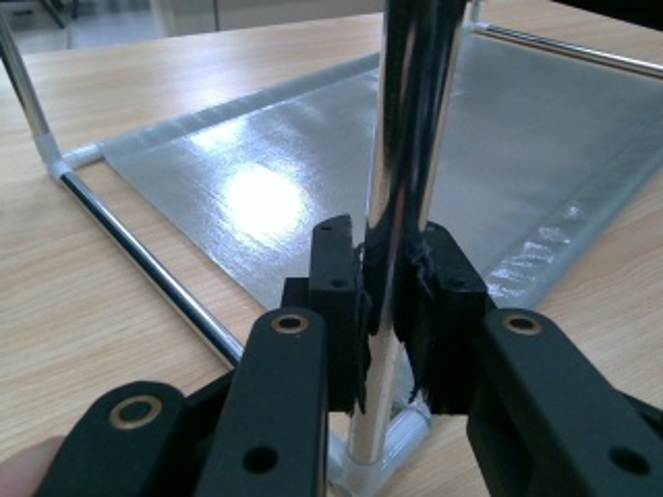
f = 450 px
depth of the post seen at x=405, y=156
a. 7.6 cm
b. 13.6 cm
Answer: a.
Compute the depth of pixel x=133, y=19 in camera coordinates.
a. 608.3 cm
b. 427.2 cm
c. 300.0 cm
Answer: c.
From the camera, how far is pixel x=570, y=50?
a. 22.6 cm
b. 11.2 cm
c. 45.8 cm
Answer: c.
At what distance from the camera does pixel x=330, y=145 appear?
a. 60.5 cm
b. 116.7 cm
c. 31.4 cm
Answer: c.
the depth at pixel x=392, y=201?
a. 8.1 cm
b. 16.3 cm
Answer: a.
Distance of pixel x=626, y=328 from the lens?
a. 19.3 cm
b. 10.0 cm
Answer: a.
